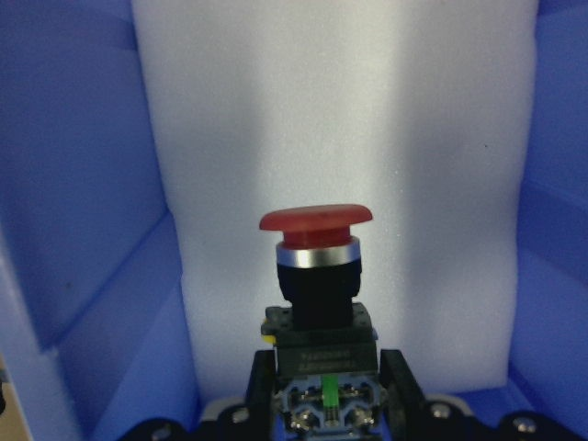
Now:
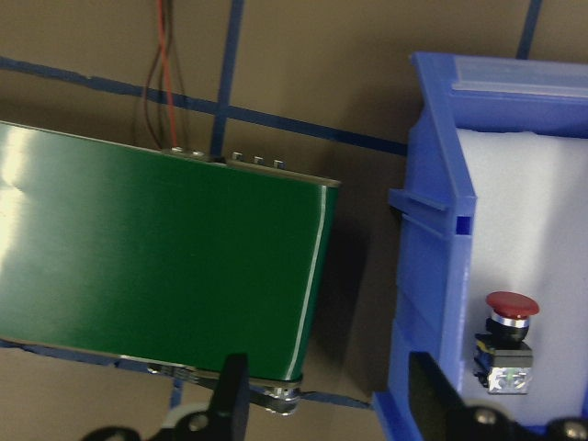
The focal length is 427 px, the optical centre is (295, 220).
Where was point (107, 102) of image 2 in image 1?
out of view
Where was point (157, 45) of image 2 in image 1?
out of view
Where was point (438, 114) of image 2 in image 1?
out of view
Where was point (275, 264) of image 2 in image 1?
out of view
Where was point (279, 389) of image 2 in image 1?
out of view
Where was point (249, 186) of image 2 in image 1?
out of view
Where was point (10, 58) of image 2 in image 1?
out of view
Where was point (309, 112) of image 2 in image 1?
out of view
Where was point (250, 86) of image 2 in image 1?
out of view
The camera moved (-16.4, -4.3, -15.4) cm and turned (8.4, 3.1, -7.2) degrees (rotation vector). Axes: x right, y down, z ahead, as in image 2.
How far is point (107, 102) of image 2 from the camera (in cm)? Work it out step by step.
Same point in image 1: out of view, so can't triangulate
Estimated depth: about 34.9 cm
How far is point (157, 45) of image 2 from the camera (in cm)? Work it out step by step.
Same point in image 1: out of view, so can't triangulate
Estimated depth: about 34.3 cm
